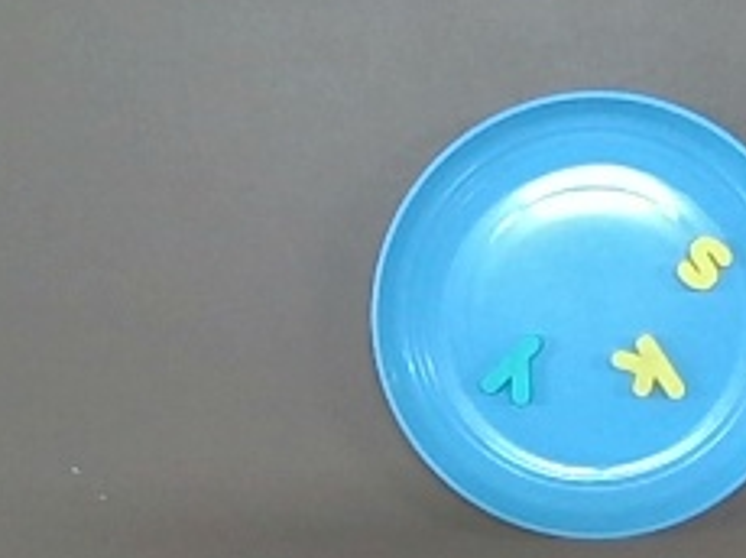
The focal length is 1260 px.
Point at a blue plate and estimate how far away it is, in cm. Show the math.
Pixel: (598, 306)
Edge pixels: (596, 92), (596, 536)
Size in the image = 536 − 92 = 444 px
True size ≈ 19.7 cm
Distance from the camera = focal length × true size ÷ size in the image = 1260 × 19.7 ÷ 444 = 55.9 cm
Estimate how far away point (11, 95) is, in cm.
56.6
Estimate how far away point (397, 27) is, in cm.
56.3
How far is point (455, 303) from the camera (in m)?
0.568
